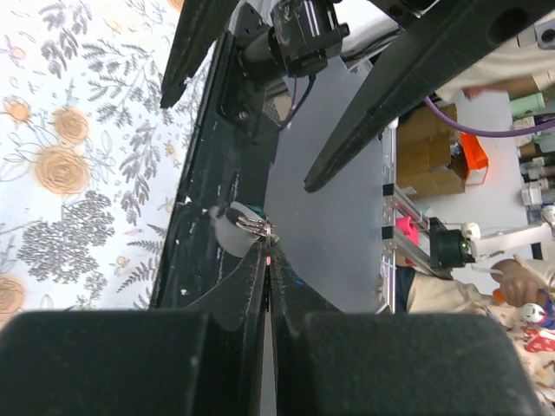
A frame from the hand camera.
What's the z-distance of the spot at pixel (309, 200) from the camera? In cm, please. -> I'd estimate 55.8 cm.
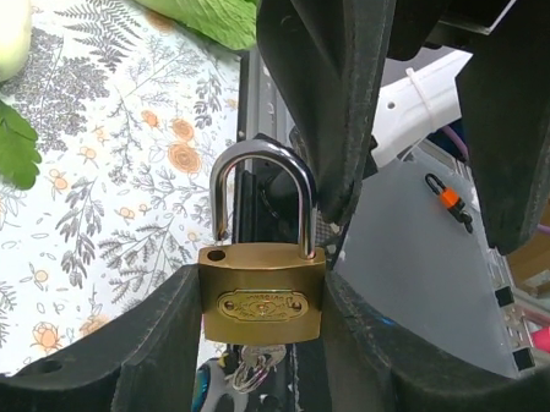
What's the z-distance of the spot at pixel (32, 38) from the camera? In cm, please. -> I'd estimate 47.6 cm.
